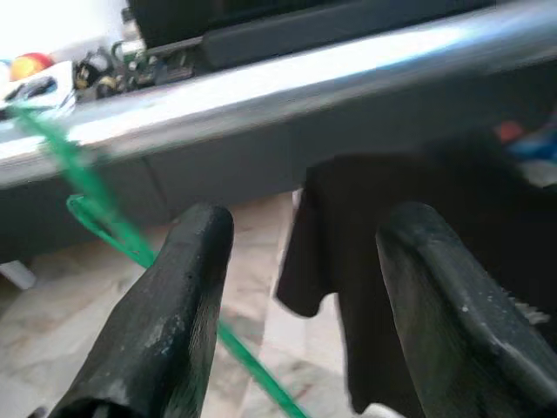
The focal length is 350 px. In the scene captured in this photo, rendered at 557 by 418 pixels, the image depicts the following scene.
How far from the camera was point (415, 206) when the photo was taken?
91 mm

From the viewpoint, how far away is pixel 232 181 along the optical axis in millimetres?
930

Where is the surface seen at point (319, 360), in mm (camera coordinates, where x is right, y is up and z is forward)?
(91, -375, 865)

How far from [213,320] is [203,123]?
0.245 feet

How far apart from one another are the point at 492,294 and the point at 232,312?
989 millimetres

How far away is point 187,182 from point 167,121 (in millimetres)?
808

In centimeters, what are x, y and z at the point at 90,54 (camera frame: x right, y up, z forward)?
(-57.8, 46.5, 102.8)

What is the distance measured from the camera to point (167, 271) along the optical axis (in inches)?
2.61

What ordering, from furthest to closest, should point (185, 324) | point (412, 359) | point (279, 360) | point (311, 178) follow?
point (279, 360)
point (311, 178)
point (412, 359)
point (185, 324)

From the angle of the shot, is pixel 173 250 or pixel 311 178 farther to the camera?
pixel 311 178

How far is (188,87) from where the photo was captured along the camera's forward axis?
0.123 m

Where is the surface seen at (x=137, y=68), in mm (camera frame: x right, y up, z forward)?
(-427, 414, 1009)

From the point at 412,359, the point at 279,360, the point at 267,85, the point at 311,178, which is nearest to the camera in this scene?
the point at 412,359

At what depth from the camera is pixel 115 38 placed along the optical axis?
40.81 inches

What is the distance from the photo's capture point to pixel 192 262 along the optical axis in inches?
2.73

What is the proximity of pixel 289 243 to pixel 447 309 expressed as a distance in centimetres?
28.6

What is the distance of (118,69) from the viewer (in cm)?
100.8

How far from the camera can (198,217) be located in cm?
9.2

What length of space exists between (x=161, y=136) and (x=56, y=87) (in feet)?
3.203

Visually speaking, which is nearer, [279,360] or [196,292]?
[196,292]

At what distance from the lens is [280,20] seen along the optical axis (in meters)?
0.847

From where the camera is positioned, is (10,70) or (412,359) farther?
(10,70)
